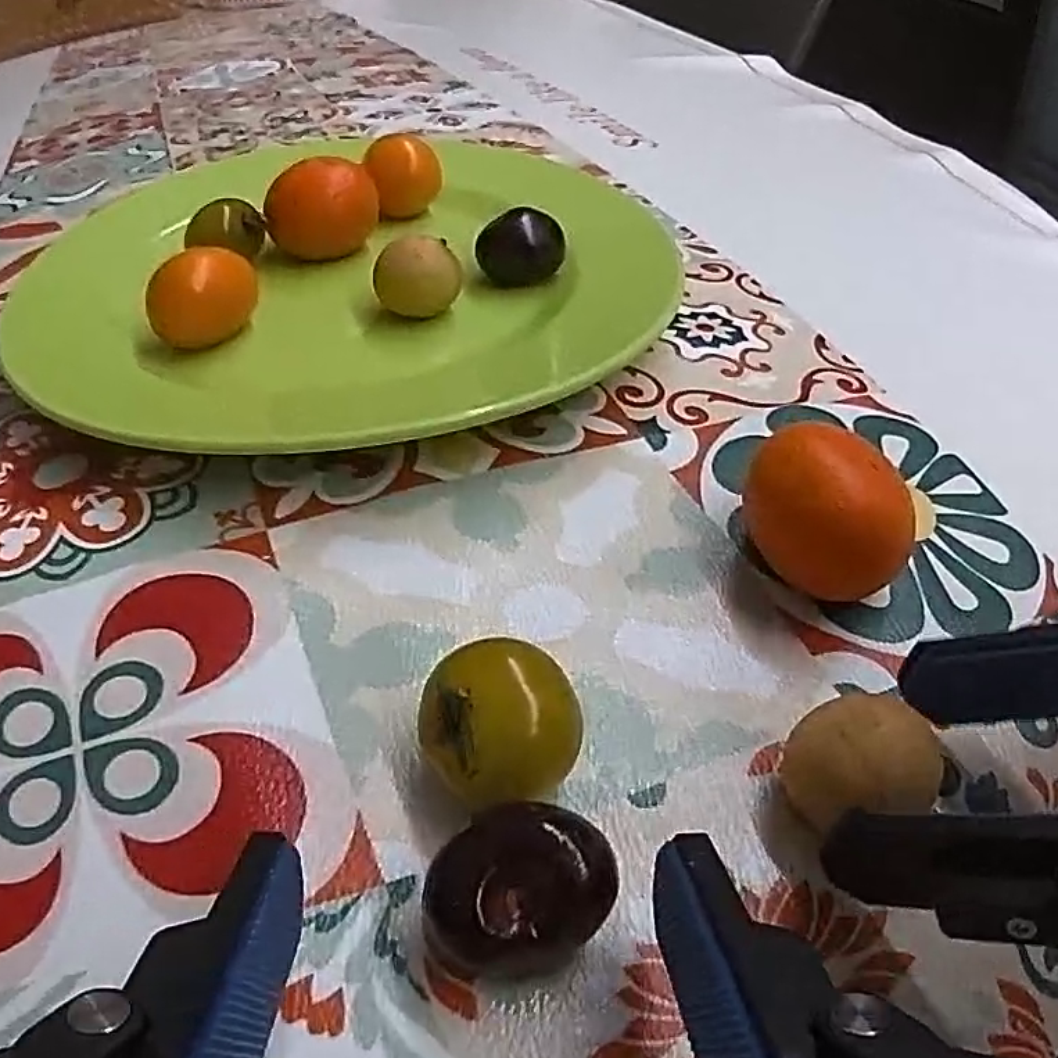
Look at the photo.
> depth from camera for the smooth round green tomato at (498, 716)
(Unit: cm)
about 13.4 cm
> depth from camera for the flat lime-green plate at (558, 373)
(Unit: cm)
about 19.9 cm
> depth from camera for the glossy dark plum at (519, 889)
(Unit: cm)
about 11.6 cm
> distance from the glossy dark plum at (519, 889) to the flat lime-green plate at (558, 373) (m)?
about 0.130 m
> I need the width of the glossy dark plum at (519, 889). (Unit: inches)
about 1.2 in
